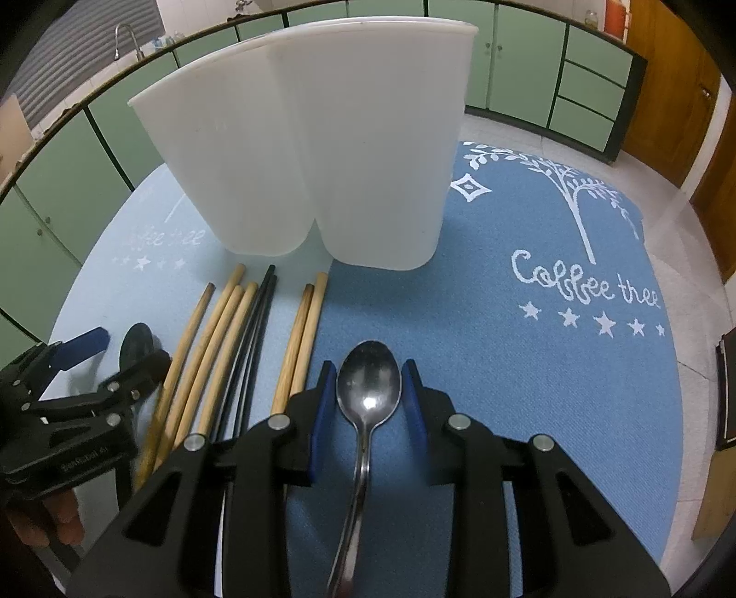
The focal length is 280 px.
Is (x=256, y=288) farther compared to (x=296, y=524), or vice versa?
(x=256, y=288)

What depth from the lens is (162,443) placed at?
0.11m

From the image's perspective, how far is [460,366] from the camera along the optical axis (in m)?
0.12

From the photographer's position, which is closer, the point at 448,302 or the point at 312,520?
the point at 312,520

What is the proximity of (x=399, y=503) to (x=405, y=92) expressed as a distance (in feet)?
0.49

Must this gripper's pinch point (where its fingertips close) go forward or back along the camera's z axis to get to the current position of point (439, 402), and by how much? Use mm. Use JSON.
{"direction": "back", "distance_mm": 37}

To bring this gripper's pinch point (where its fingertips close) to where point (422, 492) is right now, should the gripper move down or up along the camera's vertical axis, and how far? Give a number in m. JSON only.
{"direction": "down", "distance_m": 0.043}

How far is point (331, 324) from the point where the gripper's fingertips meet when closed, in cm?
3.3

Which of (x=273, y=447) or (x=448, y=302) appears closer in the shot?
(x=273, y=447)

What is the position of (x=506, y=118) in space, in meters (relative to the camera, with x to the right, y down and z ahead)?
(0.779, -1.035, 1.221)

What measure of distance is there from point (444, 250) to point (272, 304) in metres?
0.10

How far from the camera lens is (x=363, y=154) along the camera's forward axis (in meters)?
0.09

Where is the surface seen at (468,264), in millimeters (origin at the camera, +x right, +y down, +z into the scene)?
(55, -20, 150)

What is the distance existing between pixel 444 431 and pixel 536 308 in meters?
0.09

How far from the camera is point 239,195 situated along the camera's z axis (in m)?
0.12

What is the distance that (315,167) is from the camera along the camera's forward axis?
104 millimetres

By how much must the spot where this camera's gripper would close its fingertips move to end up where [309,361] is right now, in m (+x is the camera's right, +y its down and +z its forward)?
(-0.029, -0.008, 0.001)

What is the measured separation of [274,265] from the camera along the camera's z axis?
159mm

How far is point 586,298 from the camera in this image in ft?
0.43

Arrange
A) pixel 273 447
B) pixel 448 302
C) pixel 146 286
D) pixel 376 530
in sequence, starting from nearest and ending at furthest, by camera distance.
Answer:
pixel 273 447
pixel 376 530
pixel 448 302
pixel 146 286

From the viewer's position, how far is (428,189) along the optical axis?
0.10 m

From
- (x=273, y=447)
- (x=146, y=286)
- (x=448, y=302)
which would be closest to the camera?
(x=273, y=447)

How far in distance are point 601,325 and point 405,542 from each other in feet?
0.50

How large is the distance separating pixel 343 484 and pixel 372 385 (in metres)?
0.05

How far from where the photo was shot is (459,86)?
6.7cm

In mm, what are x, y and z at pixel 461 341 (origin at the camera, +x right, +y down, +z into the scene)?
(44, 19, 129)

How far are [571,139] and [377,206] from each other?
173.0 cm
